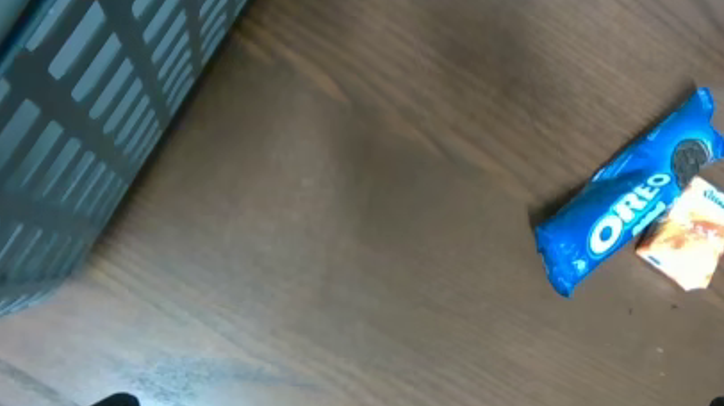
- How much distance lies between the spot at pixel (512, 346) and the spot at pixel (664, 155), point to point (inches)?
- 7.1 inches.
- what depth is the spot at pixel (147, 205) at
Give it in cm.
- 38.4 centimeters.
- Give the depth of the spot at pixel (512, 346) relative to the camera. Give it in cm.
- 40.2 centimeters.
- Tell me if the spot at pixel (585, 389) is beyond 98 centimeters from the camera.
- Nope.
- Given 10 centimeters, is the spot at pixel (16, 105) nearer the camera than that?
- Nope.
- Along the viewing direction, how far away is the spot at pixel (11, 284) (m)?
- 0.262 meters.
